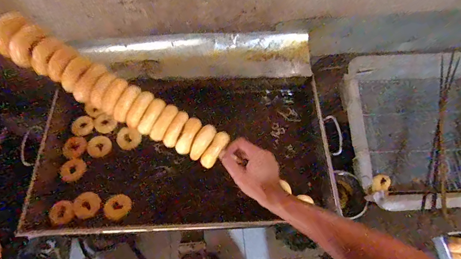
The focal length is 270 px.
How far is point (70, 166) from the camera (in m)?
0.836
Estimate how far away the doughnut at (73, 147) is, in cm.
87.3
